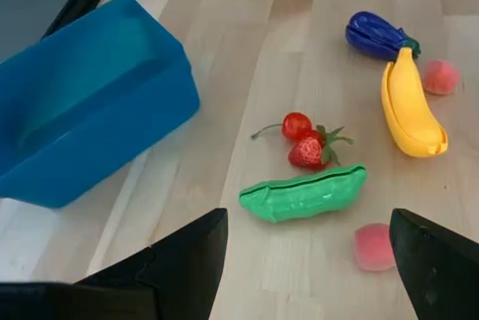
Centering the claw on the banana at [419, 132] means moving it 8.8 cm right and 0.2 cm up.
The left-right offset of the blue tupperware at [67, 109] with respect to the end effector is 23.7 cm left.
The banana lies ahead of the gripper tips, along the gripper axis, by 12.9 cm.
